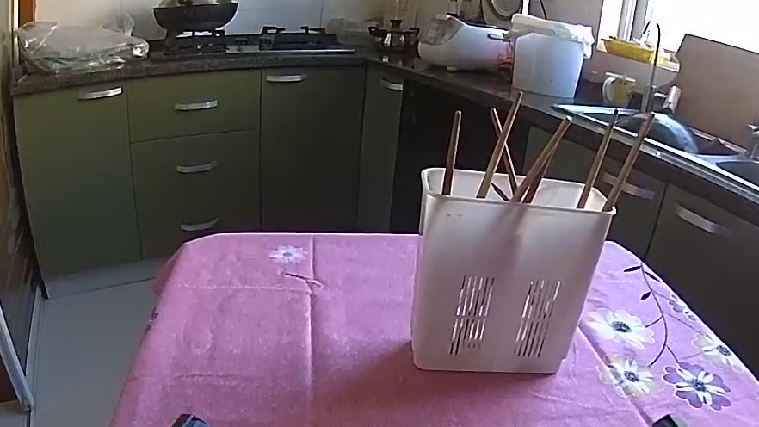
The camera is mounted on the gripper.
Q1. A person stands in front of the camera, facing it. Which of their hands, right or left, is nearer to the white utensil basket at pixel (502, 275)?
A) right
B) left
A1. B)

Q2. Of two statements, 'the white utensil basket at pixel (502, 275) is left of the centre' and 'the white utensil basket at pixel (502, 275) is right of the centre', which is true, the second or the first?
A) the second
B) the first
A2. A)

